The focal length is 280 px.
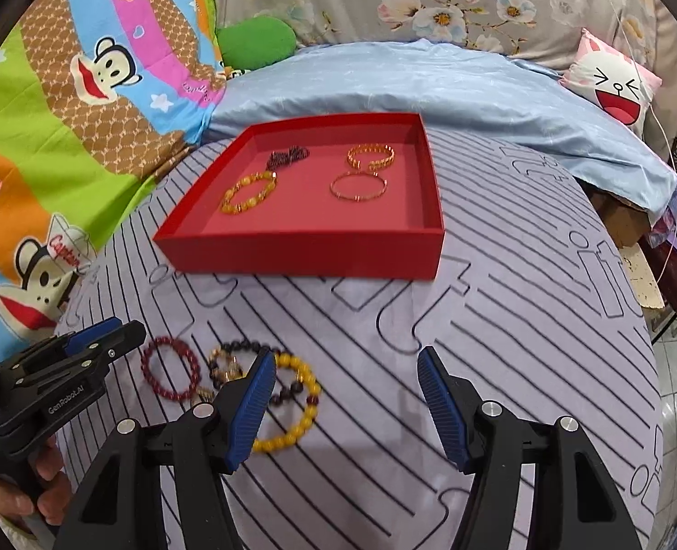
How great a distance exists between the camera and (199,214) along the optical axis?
0.273 metres

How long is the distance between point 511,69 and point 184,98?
102.3 cm

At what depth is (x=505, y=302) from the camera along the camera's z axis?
18.2cm

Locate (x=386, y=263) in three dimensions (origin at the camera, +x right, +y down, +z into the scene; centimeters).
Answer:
(3.3, -0.8, 19.2)

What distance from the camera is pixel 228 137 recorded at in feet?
1.731

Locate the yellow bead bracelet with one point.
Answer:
(295, 402)

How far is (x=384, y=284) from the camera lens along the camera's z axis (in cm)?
20.7

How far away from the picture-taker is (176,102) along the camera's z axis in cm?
48.0

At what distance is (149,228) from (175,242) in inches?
6.17

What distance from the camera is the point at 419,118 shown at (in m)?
0.295

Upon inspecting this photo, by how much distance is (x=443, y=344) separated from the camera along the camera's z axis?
0.564 ft

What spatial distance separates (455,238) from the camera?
22.7 centimetres

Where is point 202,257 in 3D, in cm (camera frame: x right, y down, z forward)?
(-11.5, -1.6, 21.8)

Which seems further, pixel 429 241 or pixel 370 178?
pixel 370 178

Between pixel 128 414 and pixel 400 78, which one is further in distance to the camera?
pixel 400 78

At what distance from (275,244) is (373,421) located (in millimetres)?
132

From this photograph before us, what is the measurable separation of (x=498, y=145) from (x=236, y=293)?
392 millimetres

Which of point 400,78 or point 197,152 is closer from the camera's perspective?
point 197,152
